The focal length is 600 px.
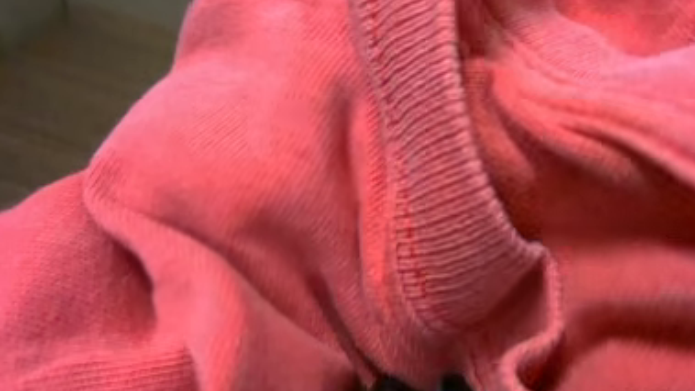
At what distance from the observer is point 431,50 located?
79mm

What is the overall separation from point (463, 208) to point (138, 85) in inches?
12.57

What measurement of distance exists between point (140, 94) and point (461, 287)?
1.025ft

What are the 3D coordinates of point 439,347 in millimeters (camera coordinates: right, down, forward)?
(13, 22, 83)

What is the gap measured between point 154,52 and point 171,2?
1.35 inches

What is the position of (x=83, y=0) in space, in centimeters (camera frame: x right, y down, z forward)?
(-17.2, -12.8, 41.6)

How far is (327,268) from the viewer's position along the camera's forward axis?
0.09 meters

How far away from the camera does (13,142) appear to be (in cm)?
32.7

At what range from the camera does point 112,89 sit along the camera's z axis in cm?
35.9

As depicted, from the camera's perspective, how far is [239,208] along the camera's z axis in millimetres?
89

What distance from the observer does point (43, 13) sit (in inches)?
15.98

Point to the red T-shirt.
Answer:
(628, 140)

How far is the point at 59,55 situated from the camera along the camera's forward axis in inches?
15.09

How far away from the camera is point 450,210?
0.08 m
